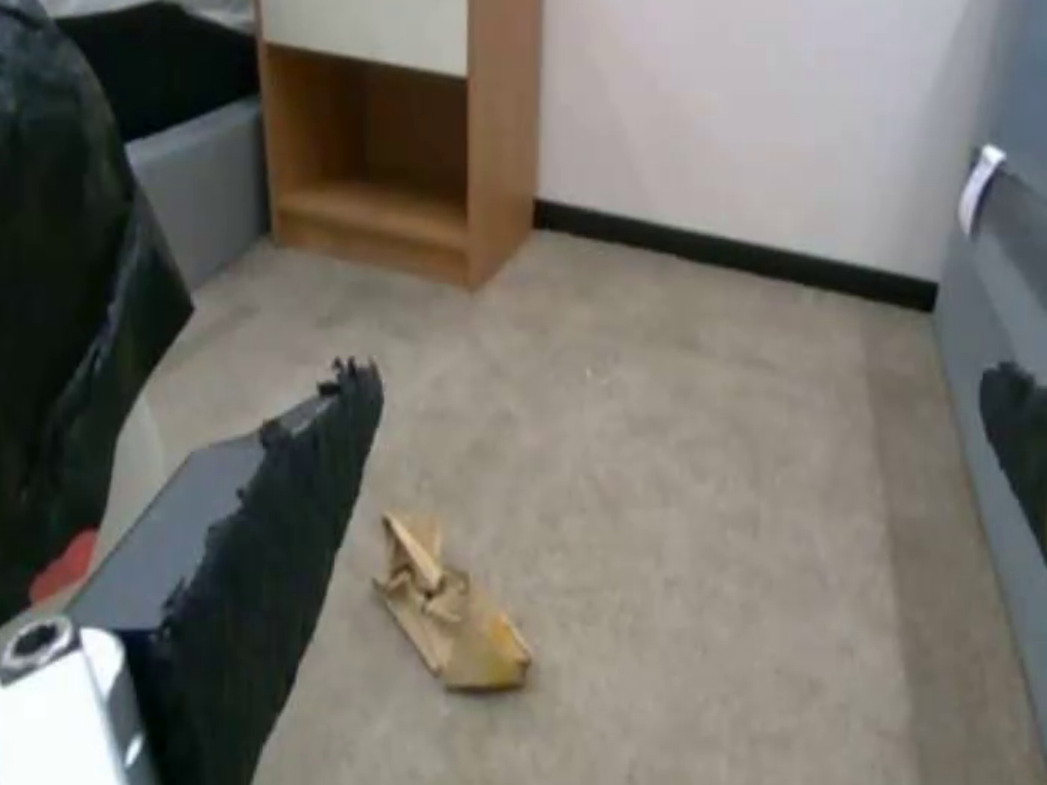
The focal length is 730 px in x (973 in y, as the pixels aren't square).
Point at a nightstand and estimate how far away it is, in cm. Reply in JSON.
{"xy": [399, 26], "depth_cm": 116.3}
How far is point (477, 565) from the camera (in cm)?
76.6
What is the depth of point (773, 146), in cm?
140.4
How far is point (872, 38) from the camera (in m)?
1.309
